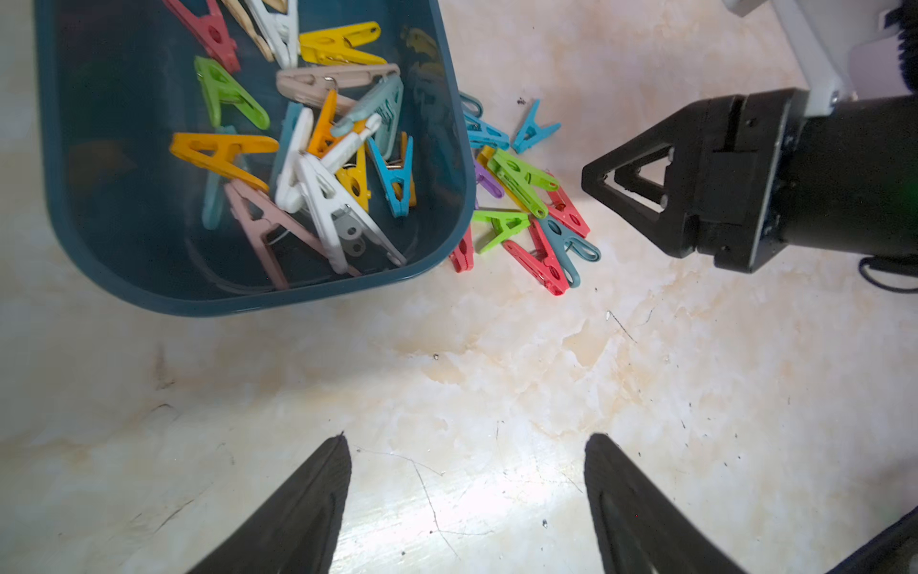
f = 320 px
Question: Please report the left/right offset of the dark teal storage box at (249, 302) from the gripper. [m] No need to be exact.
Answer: 0.08 left

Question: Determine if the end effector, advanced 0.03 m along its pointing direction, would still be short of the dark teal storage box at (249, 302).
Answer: Yep.

